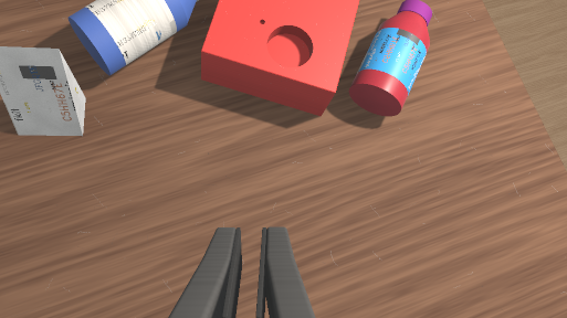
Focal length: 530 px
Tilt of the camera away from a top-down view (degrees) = 18
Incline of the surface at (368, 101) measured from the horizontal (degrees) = 90
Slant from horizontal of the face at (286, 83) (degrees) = 89
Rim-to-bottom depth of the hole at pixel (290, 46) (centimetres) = 1.4
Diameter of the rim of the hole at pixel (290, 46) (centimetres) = 3.7
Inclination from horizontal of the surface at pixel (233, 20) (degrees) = 0
